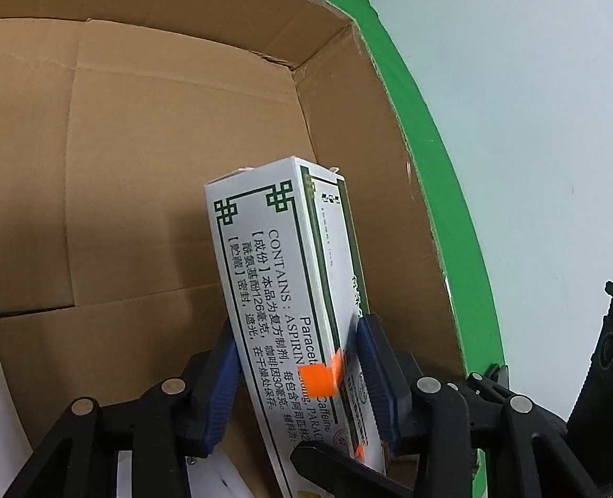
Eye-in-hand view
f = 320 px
[request] Along the viewing direction, how far away is the surface at [428, 170]?
[reply] 51 cm
[request] Could you check which is nearer to the camera, the surface at [524, 385] or the surface at [300, 240]?
[reply] The surface at [300, 240]
[request] Kindly provide the distance between the surface at [300, 240] and the surface at [428, 170].
[reply] 49 cm
